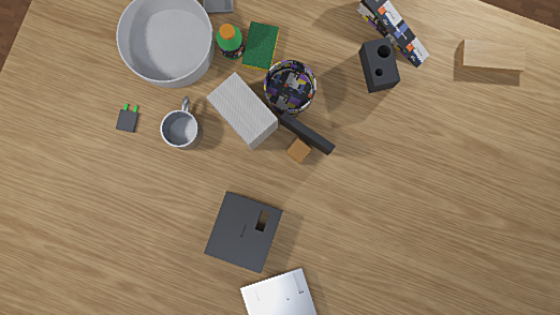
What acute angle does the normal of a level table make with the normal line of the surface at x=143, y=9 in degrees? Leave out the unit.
86
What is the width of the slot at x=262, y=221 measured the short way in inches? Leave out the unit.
0.7
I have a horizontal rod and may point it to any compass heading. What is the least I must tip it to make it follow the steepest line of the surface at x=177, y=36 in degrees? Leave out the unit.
0
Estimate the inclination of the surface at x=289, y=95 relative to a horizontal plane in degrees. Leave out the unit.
0
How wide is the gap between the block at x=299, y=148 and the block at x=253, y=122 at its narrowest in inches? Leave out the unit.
2.0
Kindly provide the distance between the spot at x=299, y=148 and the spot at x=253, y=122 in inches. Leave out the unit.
5.3
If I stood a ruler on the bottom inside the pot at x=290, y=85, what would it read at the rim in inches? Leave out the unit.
2.8
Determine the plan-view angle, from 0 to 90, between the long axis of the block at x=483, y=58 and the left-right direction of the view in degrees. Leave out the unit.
5
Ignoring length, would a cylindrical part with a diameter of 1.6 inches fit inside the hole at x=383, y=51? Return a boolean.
false
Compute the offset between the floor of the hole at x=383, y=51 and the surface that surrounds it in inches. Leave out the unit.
2.0
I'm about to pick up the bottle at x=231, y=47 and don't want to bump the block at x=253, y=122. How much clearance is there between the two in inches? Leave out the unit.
2.4
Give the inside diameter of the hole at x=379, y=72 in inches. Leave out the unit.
0.7
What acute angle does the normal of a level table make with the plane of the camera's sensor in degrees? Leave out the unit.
85
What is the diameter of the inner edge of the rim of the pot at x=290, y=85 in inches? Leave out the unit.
4.1
